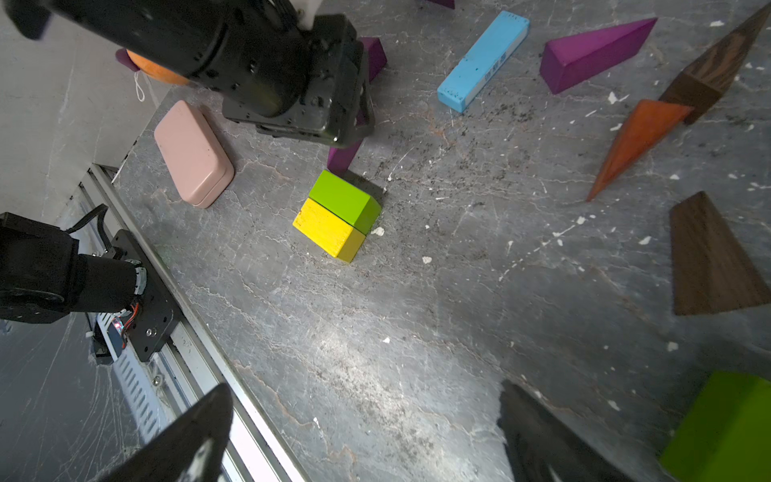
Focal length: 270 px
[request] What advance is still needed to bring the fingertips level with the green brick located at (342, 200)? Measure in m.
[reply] Ignoring sideways offset, the green brick located at (342, 200) is ahead of the fingertips along the tool axis by 0.17 m.
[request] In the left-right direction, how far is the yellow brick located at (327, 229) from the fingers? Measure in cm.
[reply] Seen from the wrist camera, the yellow brick located at (327, 229) is offset from the fingertips by 4 cm to the left.
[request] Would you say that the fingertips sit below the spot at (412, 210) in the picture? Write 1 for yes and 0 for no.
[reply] 1.
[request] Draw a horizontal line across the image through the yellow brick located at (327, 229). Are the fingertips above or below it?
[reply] In the image, the fingertips are below the yellow brick located at (327, 229).
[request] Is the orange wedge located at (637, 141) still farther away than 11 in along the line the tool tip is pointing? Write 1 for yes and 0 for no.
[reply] 0
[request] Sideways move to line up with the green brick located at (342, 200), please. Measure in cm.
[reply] With respect to the gripper tips, the lateral displacement of the green brick located at (342, 200) is 3 cm to the left.
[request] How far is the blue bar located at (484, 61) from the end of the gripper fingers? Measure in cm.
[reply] The blue bar located at (484, 61) is located 27 cm from the end effector's fingertips.
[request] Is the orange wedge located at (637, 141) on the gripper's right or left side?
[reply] Horizontally, the orange wedge located at (637, 141) is offset from the gripper to the right.
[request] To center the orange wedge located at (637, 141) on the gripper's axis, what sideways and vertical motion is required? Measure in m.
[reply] The sideways and vertical offset from the gripper's axis to the orange wedge located at (637, 141) is 0.17 m to the right and 0.06 m up.
